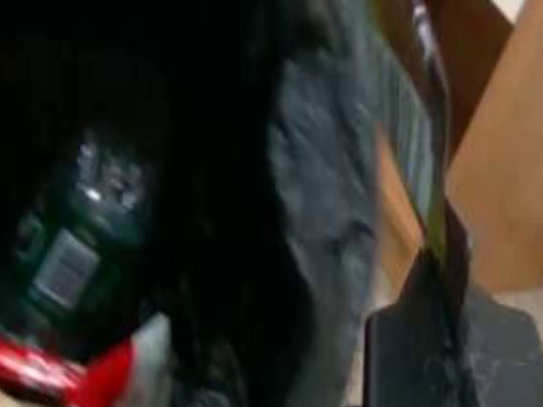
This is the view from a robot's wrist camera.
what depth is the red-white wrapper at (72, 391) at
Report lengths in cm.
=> 28.3 cm
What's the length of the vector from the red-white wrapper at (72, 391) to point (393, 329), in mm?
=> 202 mm
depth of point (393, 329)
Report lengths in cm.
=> 11.9 cm
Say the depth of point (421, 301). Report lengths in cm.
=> 12.5 cm
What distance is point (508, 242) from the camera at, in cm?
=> 74.4 cm
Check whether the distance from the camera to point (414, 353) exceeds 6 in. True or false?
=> False
